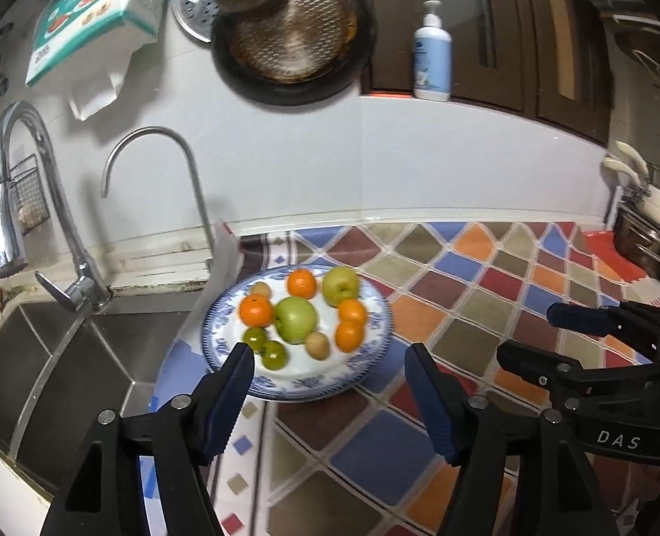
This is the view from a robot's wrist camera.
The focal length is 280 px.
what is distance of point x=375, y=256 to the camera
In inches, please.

It's 17.2 inches away.

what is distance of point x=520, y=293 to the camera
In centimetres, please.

About 33.8 centimetres.

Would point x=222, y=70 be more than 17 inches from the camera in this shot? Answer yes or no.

No.

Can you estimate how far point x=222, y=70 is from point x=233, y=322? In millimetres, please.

342 millimetres or so.

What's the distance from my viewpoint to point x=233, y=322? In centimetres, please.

31.3 centimetres, roughly.

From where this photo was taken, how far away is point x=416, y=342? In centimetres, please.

I'd estimate 28.4 centimetres.

